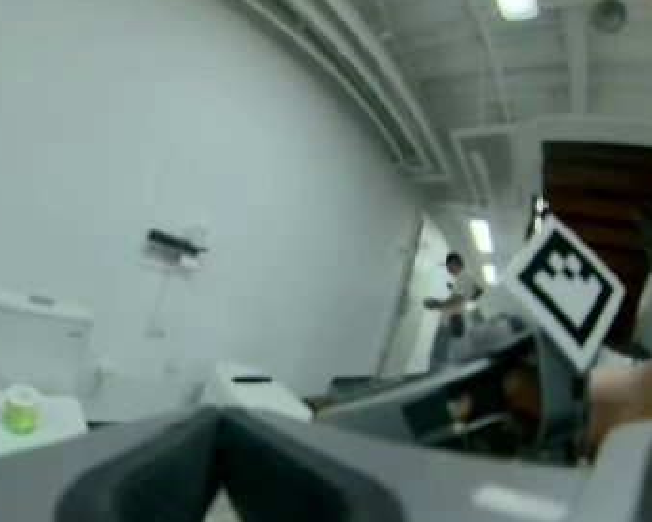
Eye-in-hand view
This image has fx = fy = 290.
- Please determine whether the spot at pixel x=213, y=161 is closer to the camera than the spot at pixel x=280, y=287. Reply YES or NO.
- YES
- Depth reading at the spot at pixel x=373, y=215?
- 2.86 metres
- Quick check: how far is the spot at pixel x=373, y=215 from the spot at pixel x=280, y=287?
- 1.37 metres
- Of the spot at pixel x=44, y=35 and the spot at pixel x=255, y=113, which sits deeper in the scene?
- the spot at pixel x=255, y=113
